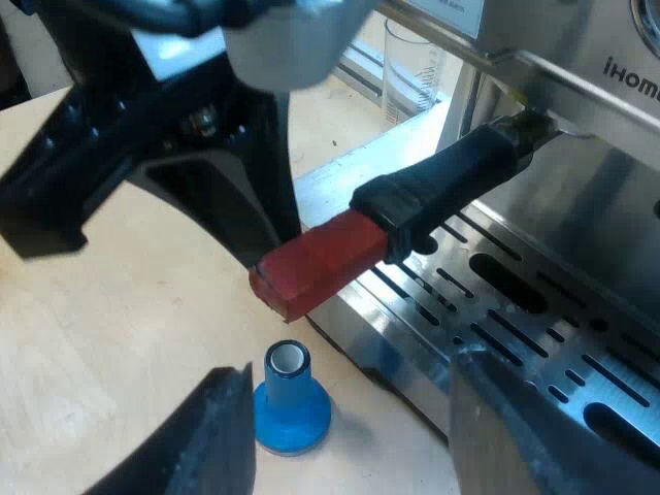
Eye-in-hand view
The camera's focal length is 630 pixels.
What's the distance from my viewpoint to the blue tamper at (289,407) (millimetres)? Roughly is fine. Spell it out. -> Three hundred fifty-six millimetres.
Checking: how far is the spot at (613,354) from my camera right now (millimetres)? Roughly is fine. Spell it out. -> Three hundred fifty-nine millimetres.
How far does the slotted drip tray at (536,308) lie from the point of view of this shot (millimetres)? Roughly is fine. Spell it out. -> Three hundred eighty millimetres.
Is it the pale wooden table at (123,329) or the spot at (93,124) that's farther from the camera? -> The pale wooden table at (123,329).
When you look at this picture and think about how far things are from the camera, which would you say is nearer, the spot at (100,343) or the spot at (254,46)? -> The spot at (254,46).
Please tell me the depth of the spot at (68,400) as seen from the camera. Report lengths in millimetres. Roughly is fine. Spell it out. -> Three hundred ninety-two millimetres.
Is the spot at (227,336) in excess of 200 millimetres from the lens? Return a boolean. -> True
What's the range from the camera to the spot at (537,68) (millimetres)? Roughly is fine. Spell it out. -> Two hundred twenty millimetres.
